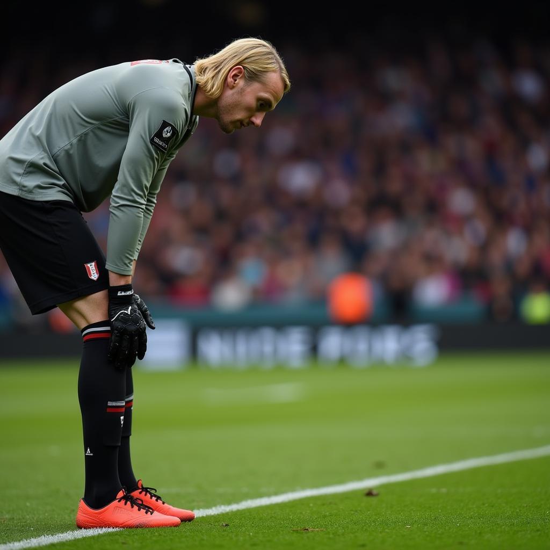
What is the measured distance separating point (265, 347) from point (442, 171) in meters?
9.36

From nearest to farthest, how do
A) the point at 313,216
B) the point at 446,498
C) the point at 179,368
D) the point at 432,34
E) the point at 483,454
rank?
the point at 446,498, the point at 483,454, the point at 179,368, the point at 313,216, the point at 432,34

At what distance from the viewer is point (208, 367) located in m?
31.8

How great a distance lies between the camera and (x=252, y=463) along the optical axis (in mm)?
12422

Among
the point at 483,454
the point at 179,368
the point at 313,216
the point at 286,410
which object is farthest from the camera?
the point at 313,216

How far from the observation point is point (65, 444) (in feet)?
49.2

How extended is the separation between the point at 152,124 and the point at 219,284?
90.0 feet

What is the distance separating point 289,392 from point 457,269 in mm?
12113

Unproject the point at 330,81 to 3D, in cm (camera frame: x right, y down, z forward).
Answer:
(134, -467, 4369)

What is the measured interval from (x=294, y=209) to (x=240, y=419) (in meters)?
20.2

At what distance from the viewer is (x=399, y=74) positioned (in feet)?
143

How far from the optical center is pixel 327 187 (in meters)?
39.4

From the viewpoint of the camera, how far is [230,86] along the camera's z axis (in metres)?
7.67

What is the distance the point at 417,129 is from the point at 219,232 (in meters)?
6.64

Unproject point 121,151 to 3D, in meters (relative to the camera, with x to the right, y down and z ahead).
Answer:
(-0.64, -0.52, 7.55)

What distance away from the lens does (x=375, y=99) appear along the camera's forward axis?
140 ft

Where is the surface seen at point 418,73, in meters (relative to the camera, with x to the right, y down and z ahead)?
(3.44, -4.85, 43.59)

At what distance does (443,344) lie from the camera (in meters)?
33.2

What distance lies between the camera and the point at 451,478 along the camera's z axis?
10687 mm

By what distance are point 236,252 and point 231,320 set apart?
3876mm

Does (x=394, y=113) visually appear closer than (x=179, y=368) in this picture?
No

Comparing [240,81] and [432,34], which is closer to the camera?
[240,81]
